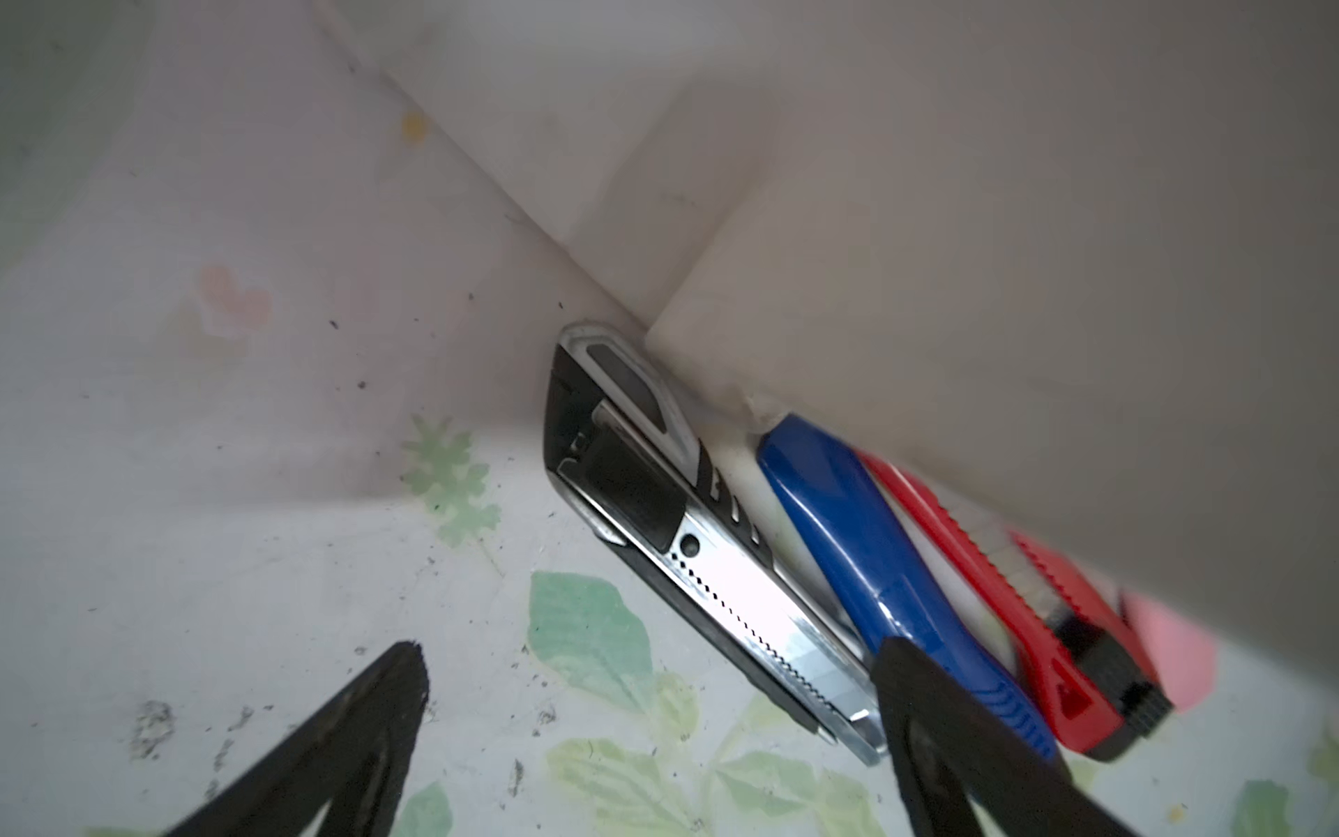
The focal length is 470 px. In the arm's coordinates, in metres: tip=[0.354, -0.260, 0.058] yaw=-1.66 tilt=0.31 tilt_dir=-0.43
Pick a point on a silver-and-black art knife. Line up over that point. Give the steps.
Silver-and-black art knife: at (694, 552)
Going straight down, the gripper lands at: (644, 588)
Gap right in the picture ≈ 0.013 m
Gap up in the picture ≈ 0.010 m
Picture right, in the arm's axes = (cos(yaw), sin(yaw)) = (cos(-1.66), sin(-1.66)) = (-0.089, -0.996)
Picture up, in the arm's axes = (-sin(yaw), cos(yaw)) = (0.996, -0.089)
Move = gap right × picture right + gap up × picture up = 0.013 × (-0.089, -0.996) + 0.010 × (0.996, -0.089) = (0.009, -0.014) m
Goal = tip + move = (0.354, -0.260) + (0.009, -0.014) = (0.363, -0.274) m
Length of the move = √(0.009² + (-0.014)²) = 0.017 m
Lined up before the move (within 0.02 m)? 0.017 < 0.02, so yes
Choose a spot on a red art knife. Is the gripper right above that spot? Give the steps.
Red art knife: at (1014, 601)
Going straight down, the gripper lands at: (644, 588)
Gap right in the picture ≈ 0.115 m
Gap up in the picture ≈ -0.015 m
Picture right, in the arm's axes = (cos(yaw), sin(yaw)) = (cos(-1.66), sin(-1.66)) = (-0.089, -0.996)
Picture up, in the arm's axes = (-sin(yaw), cos(yaw)) = (0.996, -0.089)
Move = gap right × picture right + gap up × picture up = 0.115 × (-0.089, -0.996) + (-0.015) × (0.996, -0.089) = (-0.025, -0.113) m
Goal = tip + move = (0.354, -0.260) + (-0.025, -0.113) = (0.329, -0.373) m
Length of the move = √((-0.025)² + (-0.113)²) = 0.116 m
Lined up (within 0.02 m)? 0.116 ≥ 0.02, so no
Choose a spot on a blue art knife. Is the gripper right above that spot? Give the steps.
Blue art knife: at (870, 552)
Going straight down, the gripper lands at: (644, 588)
Gap right in the picture ≈ 0.066 m
Gap up in the picture ≈ 0.004 m
Picture right, in the arm's axes = (cos(yaw), sin(yaw)) = (cos(-1.66), sin(-1.66)) = (-0.089, -0.996)
Picture up, in the arm's axes = (-sin(yaw), cos(yaw)) = (0.996, -0.089)
Move = gap right × picture right + gap up × picture up = 0.066 × (-0.089, -0.996) + 0.004 × (0.996, -0.089) = (-0.002, -0.066) m
Goal = tip + move = (0.354, -0.260) + (-0.002, -0.066) = (0.352, -0.326) m
Length of the move = √((-0.002)² + (-0.066)²) = 0.066 m
Lined up (within 0.02 m)? 0.066 ≥ 0.02, so no
